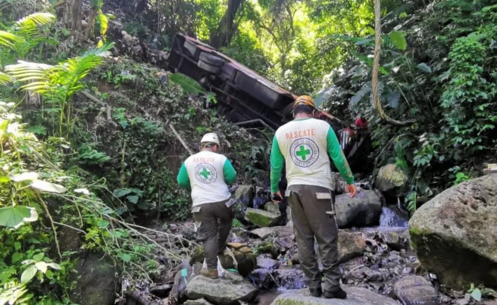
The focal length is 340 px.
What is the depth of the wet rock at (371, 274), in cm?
508.6
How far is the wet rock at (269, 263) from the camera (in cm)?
560.9
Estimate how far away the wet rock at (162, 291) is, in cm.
455.9
